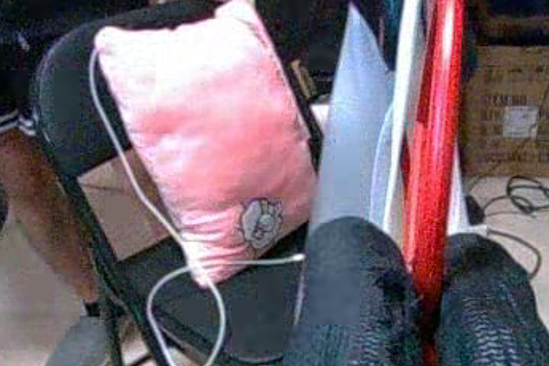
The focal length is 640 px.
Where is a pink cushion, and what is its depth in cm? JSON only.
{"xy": [206, 102], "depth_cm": 84.6}
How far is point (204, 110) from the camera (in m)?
0.846
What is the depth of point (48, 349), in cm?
131.3
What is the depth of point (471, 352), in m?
0.068
